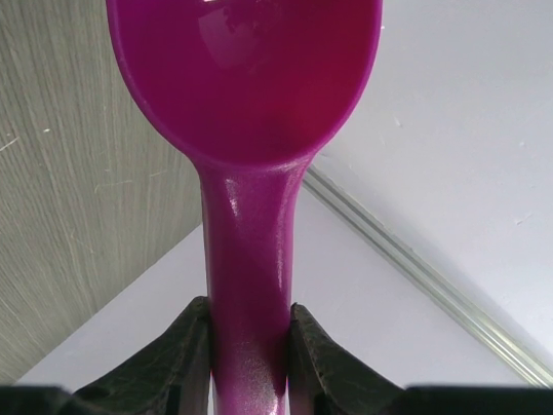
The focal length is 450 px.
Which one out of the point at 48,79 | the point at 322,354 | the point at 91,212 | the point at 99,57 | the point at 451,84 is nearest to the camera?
the point at 322,354

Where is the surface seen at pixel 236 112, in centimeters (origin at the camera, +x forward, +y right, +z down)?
(9.5, -0.9, -2.0)

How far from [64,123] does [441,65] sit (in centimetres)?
44.9

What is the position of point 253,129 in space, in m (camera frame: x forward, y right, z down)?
(0.095, -0.005, -0.016)

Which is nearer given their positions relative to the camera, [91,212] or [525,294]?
[91,212]

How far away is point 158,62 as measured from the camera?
3.60 inches

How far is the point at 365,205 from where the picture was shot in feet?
2.527

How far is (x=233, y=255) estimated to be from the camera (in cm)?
10.5

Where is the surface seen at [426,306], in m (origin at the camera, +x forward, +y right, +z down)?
(0.725, 0.241, 0.161)

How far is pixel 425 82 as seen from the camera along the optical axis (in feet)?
1.891

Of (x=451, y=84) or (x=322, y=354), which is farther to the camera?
(x=451, y=84)

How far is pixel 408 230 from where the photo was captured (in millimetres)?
763

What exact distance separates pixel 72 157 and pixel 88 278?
245 millimetres

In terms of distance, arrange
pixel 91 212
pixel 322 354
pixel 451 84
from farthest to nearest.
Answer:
pixel 451 84, pixel 91 212, pixel 322 354

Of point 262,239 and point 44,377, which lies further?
point 262,239

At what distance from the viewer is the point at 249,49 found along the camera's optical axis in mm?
94

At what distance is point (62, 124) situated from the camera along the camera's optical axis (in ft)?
0.873

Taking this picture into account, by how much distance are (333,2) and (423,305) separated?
70.1cm

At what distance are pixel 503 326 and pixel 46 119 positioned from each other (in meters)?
0.764

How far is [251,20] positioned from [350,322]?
2.060 ft

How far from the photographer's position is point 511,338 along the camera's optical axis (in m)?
0.750

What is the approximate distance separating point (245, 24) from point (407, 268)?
699mm

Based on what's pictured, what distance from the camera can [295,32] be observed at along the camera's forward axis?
0.094 meters
